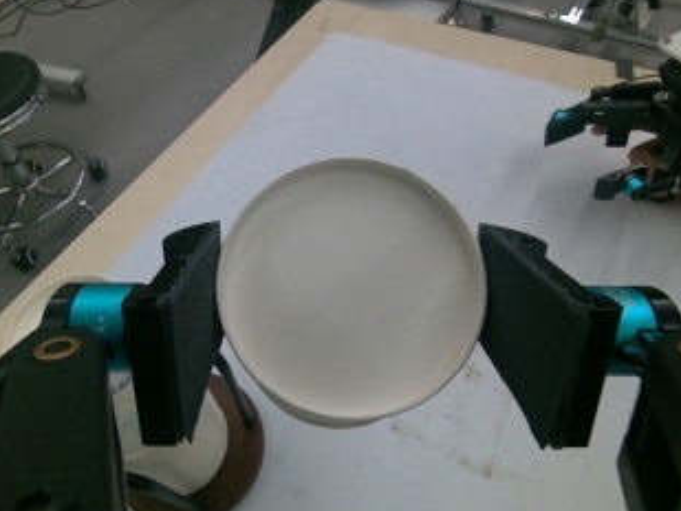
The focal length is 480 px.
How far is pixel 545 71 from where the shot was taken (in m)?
0.634

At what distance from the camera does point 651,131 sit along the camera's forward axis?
44.0 centimetres

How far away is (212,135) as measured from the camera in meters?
0.571

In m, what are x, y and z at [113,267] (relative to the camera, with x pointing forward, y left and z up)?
(0.440, 0.216, -0.012)

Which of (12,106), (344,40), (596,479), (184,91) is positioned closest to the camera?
(596,479)

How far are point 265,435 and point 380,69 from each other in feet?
1.557

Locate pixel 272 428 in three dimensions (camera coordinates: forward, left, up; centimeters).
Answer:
(35.6, 5.2, -13.0)

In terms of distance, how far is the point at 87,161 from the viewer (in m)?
1.349

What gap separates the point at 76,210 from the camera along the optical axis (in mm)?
1310

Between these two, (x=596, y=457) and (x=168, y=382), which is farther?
(x=596, y=457)

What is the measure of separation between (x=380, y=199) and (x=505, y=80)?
1.961 feet

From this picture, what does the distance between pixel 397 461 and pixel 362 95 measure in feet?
1.386

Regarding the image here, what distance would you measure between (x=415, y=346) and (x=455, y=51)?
665 mm

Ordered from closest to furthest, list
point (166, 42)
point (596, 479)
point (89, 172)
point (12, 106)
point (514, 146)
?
point (596, 479) → point (514, 146) → point (12, 106) → point (89, 172) → point (166, 42)

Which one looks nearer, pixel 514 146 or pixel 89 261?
pixel 89 261

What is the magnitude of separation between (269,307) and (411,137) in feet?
1.614

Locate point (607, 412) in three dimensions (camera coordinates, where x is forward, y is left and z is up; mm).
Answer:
(368, -197, -117)

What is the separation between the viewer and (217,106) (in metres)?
0.606

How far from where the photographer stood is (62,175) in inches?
52.79

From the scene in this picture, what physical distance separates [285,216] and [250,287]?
0.046 ft

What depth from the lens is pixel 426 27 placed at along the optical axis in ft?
2.304

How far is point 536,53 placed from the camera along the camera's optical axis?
25.94 inches

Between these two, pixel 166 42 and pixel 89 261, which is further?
pixel 166 42
